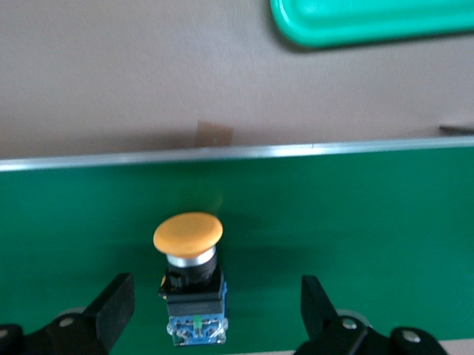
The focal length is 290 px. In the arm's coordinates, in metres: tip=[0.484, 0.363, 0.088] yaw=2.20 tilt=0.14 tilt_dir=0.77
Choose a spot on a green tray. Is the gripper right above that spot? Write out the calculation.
Green tray: pixel (312, 22)
Spot straight below the gripper: (219, 282)
Gap right in the picture ≈ 0.067 m
Gap up in the picture ≈ 0.154 m
Picture right, in the arm's axes = (cos(yaw), sin(yaw)) = (cos(2.20), sin(2.20)) = (-0.589, 0.808)
Picture up, in the arm's axes = (-sin(yaw), cos(yaw)) = (-0.808, -0.589)
Move = gap right × picture right + gap up × picture up = 0.067 × (-0.589, 0.808) + 0.154 × (-0.808, -0.589) = (-0.164, -0.037) m
Target = tip + move = (0.484, 0.363) + (-0.164, -0.037) = (0.320, 0.326) m
Distance to move = √((-0.164)² + (-0.037)²) = 0.168 m
Lined up (within 0.02 m)? 0.168 ≥ 0.02, so no
